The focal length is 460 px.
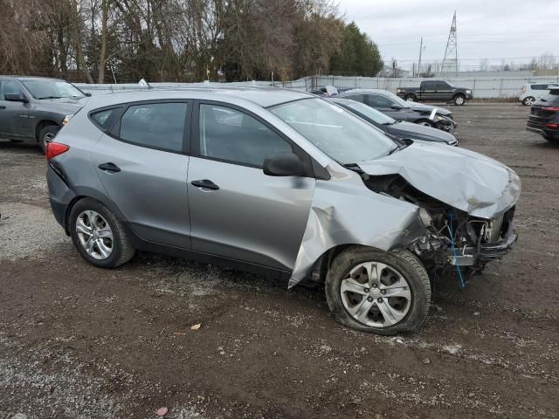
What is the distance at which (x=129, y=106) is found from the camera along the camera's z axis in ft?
13.9

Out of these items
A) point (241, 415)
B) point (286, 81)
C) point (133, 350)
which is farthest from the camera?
point (286, 81)

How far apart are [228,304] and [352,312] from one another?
41.9 inches

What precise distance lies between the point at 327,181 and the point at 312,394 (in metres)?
1.43

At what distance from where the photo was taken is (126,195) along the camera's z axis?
4090 mm

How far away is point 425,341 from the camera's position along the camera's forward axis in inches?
129

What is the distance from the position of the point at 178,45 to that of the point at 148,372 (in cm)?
2808

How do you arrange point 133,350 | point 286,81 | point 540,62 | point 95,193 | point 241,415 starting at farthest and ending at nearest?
1. point 540,62
2. point 286,81
3. point 95,193
4. point 133,350
5. point 241,415

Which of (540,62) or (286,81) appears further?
(540,62)

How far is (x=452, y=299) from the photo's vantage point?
12.7 ft

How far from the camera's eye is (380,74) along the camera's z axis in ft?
194

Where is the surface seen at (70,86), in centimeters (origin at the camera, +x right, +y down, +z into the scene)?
(-531, -312, 1165)

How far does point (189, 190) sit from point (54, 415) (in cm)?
183

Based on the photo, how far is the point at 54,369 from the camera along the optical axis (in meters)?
3.03

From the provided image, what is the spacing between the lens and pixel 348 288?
131 inches

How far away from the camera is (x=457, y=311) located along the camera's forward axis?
3.69 meters

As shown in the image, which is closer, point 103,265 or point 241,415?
point 241,415

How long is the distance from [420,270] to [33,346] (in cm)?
279

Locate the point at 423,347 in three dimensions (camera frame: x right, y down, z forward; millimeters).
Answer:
(1003, 967, 3201)

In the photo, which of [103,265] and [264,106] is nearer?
[264,106]

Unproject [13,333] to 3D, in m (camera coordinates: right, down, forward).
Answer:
(-2.01, 0.93, 3.46)

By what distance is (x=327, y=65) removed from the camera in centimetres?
4678

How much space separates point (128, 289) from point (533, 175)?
8.08 m
